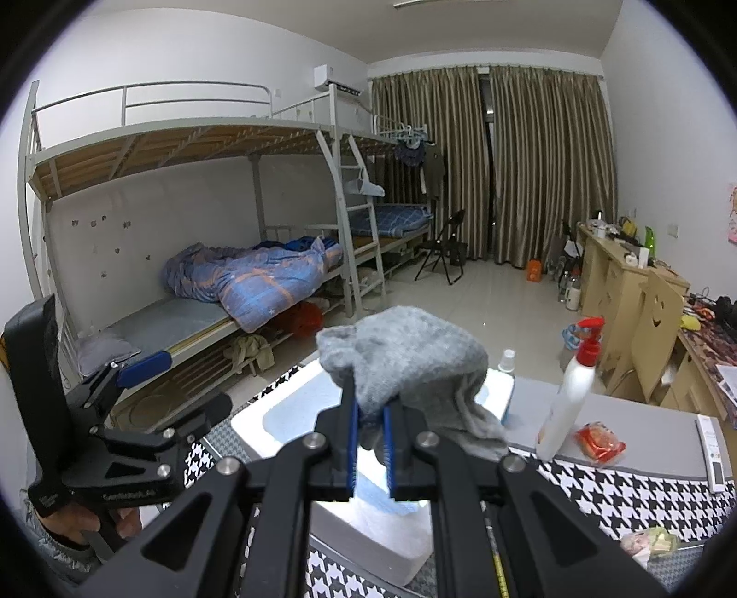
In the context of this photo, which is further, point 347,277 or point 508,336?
point 347,277

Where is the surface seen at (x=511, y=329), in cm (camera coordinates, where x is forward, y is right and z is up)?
(194.5, 108.5, -12.1)

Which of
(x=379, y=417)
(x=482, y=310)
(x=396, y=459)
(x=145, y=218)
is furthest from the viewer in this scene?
(x=482, y=310)

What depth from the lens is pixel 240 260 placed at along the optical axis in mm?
1508

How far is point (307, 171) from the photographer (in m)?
2.743

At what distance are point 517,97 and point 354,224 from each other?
2.672 meters

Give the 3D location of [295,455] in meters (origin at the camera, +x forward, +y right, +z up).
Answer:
(0.070, -0.020, -0.040)

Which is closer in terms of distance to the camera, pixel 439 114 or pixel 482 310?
pixel 482 310

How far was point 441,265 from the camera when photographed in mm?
3341

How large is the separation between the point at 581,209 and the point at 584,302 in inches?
55.88

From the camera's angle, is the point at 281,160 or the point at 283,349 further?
the point at 281,160

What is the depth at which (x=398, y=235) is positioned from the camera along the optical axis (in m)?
2.951

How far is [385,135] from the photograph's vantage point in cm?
267.3

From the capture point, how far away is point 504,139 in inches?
104.92

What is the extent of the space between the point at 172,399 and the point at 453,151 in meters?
3.833

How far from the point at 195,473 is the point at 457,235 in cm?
370.9

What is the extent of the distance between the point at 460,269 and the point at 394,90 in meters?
2.720

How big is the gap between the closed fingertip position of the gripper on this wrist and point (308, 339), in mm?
1916

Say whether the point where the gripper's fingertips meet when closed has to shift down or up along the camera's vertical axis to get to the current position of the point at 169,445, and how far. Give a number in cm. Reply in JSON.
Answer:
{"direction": "down", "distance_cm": 2.9}

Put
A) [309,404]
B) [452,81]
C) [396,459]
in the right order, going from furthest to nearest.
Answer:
[452,81] → [309,404] → [396,459]

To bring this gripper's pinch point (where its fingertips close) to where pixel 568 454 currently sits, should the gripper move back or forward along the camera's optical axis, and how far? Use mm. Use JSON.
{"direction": "forward", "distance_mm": 148}

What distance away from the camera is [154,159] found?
1228 mm

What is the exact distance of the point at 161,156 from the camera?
1.230m

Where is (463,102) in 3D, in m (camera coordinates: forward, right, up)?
(2.696, 1.204, 2.670)

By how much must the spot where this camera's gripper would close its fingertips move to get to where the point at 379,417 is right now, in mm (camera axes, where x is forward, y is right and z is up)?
(-29, 3, -3)

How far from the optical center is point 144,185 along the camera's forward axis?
1.386 metres

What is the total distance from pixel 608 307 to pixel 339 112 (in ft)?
11.563
